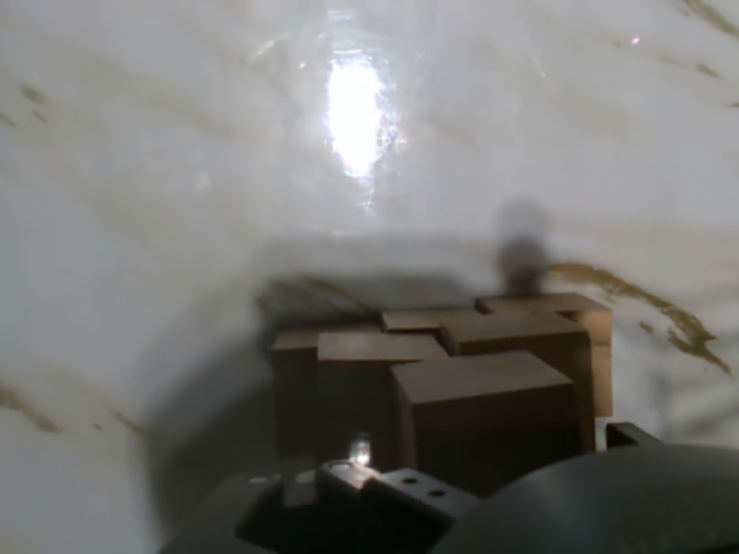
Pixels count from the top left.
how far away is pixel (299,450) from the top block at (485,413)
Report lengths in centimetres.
Roughly 12.7 cm.
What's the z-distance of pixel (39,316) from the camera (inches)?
Roughly 13.1 in.
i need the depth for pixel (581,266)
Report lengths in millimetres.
Roughly 350 mm.
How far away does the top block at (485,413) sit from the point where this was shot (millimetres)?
Roughly 188 mm.
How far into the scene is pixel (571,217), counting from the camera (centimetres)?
Roughly 34.7 cm.
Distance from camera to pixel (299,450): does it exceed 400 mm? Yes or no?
No.
